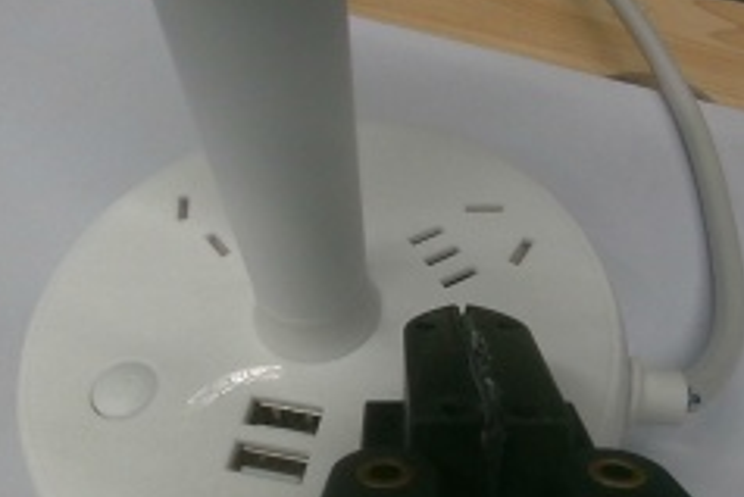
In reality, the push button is 12 mm wide.
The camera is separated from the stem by 90 mm.
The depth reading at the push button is 125 mm.
